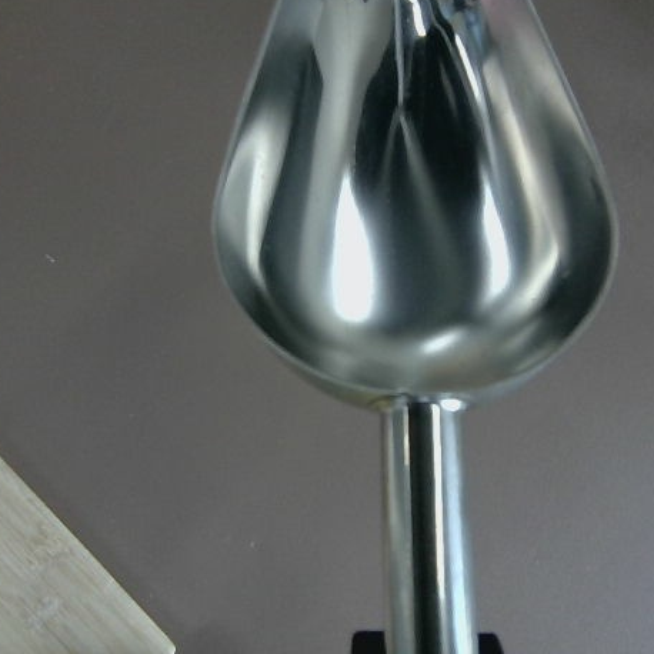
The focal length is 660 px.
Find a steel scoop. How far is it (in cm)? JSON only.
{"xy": [416, 217], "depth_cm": 13.3}
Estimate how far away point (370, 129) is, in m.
0.137
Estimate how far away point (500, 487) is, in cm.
36.2
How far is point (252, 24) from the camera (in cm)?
37.9
